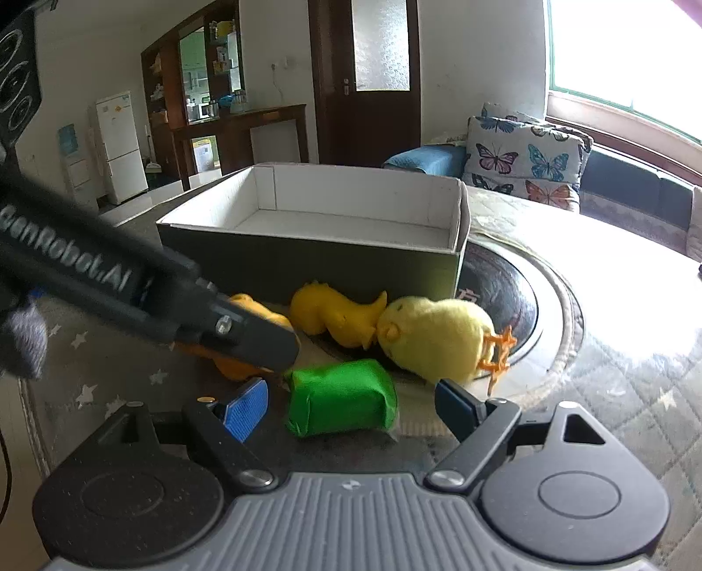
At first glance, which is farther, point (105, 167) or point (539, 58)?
point (105, 167)

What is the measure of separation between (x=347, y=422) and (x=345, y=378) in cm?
2.5

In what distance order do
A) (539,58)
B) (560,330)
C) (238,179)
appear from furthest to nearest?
(539,58) → (238,179) → (560,330)

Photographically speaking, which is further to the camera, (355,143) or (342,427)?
(355,143)

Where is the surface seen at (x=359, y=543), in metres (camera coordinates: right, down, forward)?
(0.001, 0.036, 0.040)

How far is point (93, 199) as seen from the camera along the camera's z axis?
9.942 feet

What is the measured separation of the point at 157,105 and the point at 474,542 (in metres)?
4.997

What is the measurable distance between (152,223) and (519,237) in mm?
586

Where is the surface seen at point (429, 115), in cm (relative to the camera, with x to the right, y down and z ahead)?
(47.9, -117.7, 175.2)

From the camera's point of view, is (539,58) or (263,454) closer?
(263,454)

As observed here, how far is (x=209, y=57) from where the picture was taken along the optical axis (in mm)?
2457

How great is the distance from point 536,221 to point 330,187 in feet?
0.999

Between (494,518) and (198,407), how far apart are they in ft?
0.265

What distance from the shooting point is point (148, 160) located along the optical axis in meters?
3.543

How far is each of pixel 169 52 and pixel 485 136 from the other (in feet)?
13.274

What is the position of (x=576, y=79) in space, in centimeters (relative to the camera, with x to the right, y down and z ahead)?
(162.8, -163.1, 150.6)

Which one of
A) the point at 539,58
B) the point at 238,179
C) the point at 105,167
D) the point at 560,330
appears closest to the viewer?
the point at 560,330

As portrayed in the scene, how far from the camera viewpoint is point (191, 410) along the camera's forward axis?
82 millimetres

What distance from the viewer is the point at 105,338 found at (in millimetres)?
249

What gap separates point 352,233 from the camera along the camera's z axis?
14.91 inches

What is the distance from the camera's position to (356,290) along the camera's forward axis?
24.6 centimetres

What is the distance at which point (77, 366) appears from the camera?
21.9 cm

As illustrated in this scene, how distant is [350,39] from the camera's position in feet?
6.246
